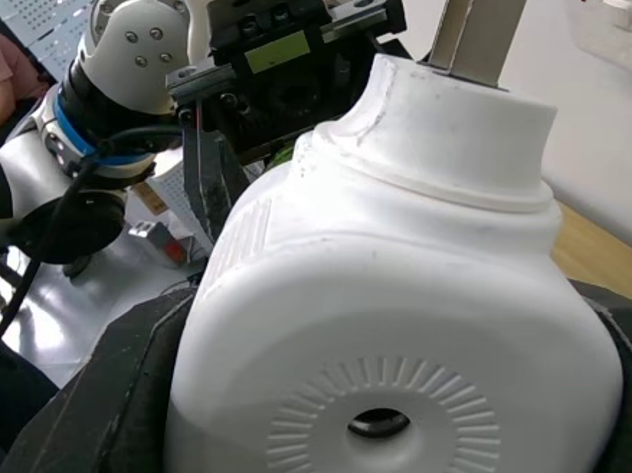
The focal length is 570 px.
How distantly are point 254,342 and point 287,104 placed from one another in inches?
5.22

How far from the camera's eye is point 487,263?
6.5cm

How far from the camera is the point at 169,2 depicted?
0.806 ft

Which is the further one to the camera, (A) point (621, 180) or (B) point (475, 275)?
(A) point (621, 180)

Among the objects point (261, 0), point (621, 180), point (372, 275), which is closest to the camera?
point (372, 275)

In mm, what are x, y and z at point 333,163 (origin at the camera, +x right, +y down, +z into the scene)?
(2, -9, 72)

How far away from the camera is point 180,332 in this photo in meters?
0.08

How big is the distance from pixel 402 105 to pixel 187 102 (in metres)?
0.12

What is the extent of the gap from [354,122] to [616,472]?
0.06m

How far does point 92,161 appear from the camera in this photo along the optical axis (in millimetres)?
304

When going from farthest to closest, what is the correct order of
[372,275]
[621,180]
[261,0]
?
[621,180], [261,0], [372,275]

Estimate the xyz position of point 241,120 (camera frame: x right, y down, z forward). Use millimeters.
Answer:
(-24, -38, 184)

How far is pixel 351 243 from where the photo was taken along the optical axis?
0.06 m

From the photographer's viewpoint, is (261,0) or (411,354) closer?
(411,354)

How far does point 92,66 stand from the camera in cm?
26.7

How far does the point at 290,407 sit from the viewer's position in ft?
0.23

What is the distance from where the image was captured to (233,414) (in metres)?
0.07

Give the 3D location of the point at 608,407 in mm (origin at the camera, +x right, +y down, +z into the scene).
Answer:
(37, 22, 70)

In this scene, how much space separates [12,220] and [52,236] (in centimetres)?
2.4

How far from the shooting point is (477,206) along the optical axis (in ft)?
0.22

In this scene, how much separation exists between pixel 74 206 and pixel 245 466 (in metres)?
0.29

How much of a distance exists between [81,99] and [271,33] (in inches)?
6.23

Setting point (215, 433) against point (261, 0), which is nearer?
point (215, 433)
